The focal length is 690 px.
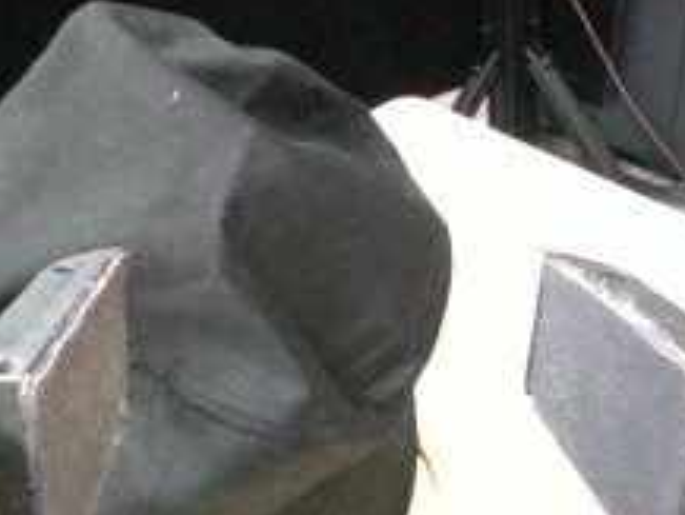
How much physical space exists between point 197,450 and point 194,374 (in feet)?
0.07

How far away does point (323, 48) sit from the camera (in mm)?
1380

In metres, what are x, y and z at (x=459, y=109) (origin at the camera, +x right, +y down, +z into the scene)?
(0.257, -0.335, 1.583)

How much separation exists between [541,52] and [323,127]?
4.635 ft

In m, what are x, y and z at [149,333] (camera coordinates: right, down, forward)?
(-0.055, 0.022, 0.192)

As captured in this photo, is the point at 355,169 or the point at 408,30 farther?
the point at 408,30

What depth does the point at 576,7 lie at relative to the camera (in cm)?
145.7

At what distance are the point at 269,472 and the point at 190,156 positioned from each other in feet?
0.31

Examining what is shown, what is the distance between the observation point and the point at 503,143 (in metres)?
0.62

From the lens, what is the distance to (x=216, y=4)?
1.20 metres

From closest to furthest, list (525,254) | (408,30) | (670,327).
(670,327), (525,254), (408,30)

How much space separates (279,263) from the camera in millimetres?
199

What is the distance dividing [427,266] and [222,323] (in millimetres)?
80

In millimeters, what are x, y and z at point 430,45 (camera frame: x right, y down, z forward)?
(189, -466, 1532)

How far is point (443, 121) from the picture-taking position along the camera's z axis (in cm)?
66.7

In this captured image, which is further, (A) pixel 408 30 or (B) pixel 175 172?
(A) pixel 408 30

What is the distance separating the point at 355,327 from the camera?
0.22 metres

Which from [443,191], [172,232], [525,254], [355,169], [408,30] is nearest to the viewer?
[172,232]

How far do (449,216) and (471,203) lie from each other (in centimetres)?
2.3

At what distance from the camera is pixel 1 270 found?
0.594 ft

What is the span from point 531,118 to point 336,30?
54.8cm

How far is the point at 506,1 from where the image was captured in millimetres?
1461

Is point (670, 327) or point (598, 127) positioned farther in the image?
point (598, 127)
